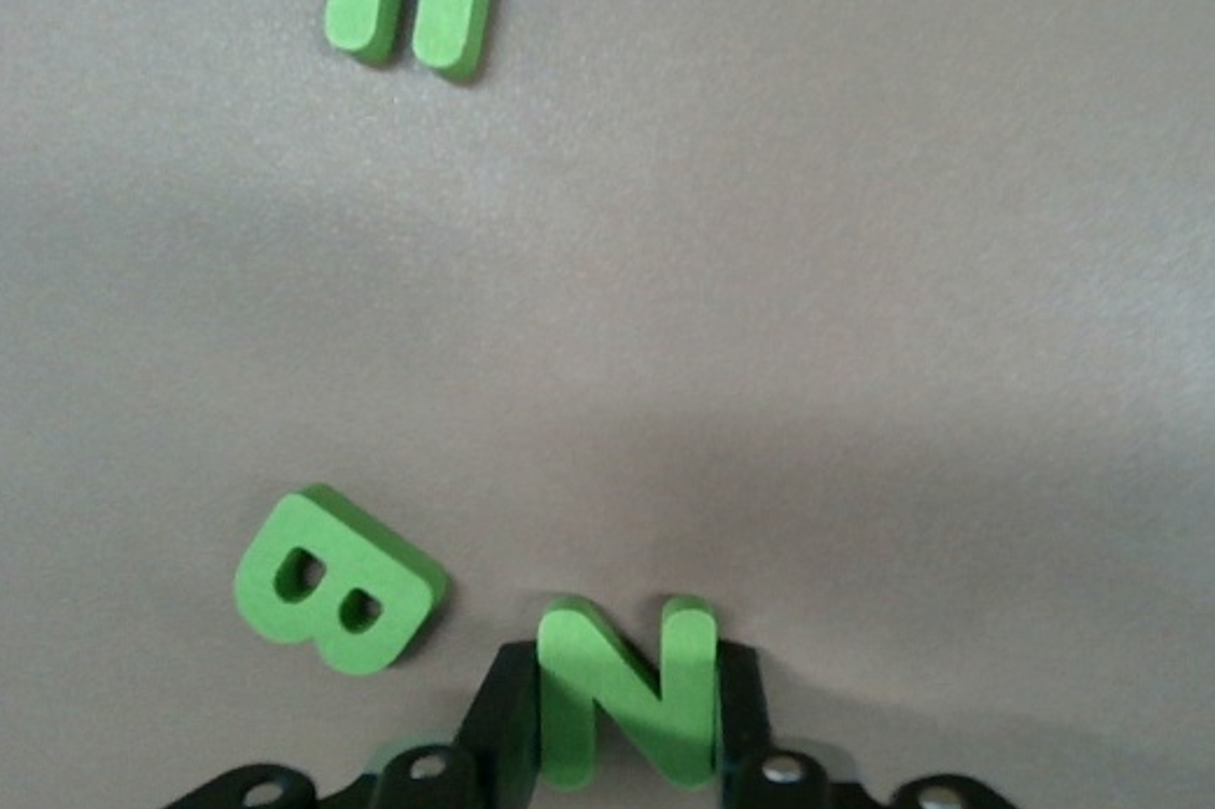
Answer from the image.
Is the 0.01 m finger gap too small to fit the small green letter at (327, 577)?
Yes.
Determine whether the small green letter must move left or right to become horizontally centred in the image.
right
